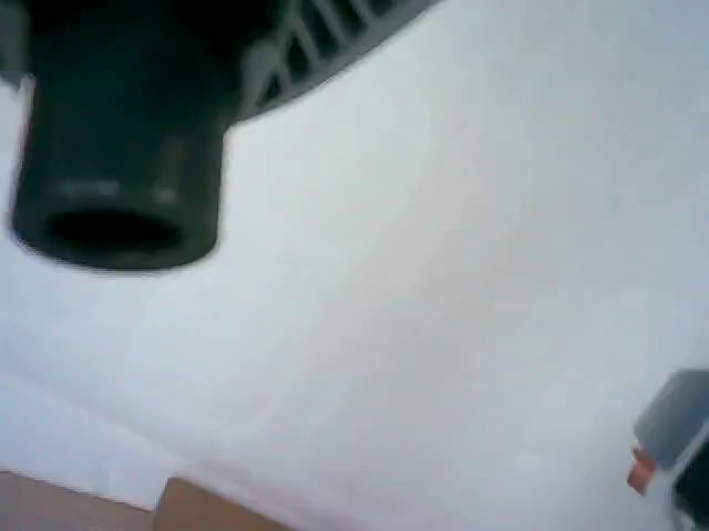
How far does the spot at pixel column 89, row 505 lie from the point of view of this shot? Roughly is fine. Reply in plain English.
Answer: It's about 30 centimeters away.
Which of the spot at pixel column 55, row 441 and the black sleeve near column 116, row 155 is the camera farther from? Reply in plain English.
Answer: The spot at pixel column 55, row 441 is more distant.
From this vantage point, how far off is the spot at pixel column 37, row 480? Roughly is fine. Reply in plain English.
Answer: It's about 30 centimeters away.
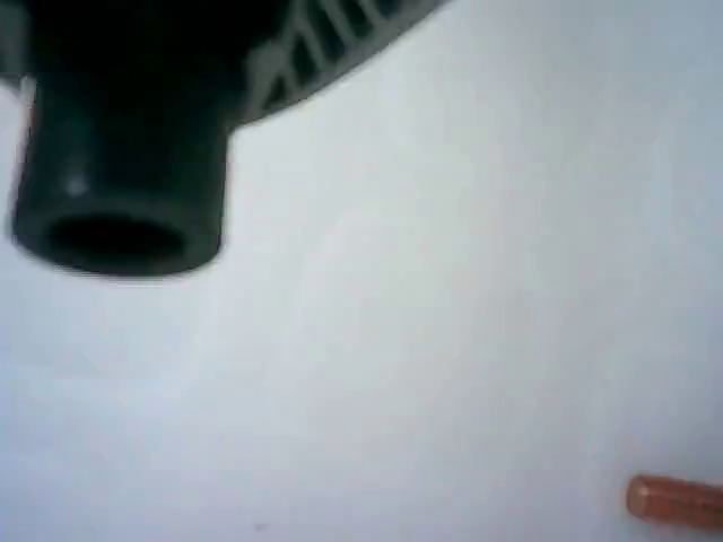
How far does the spot at pixel column 446, row 24 lie from the point of view of this shot? Roughly is fine. Reply in plain English.
Answer: It's about 22 centimeters away.
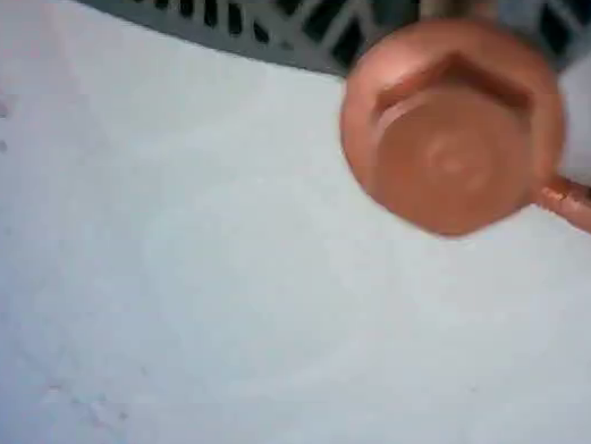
How far does the spot at pixel column 583, row 279 lie from the point of view of this shot? Roughly is fine. Reply in plain English.
Answer: It's about 28 centimeters away.
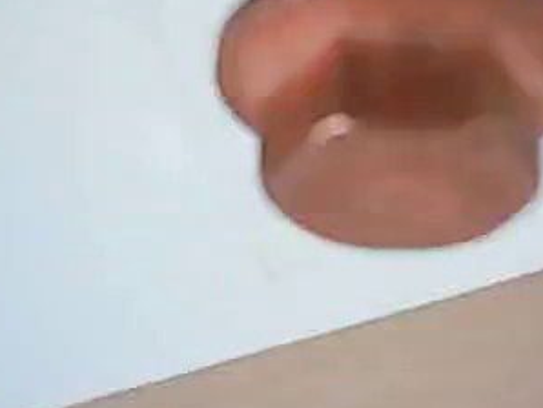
How far does the spot at pixel column 290, row 379 lie from the point of view of this shot? Roughly is fine. Reply in plain English.
Answer: It's about 33 centimeters away.
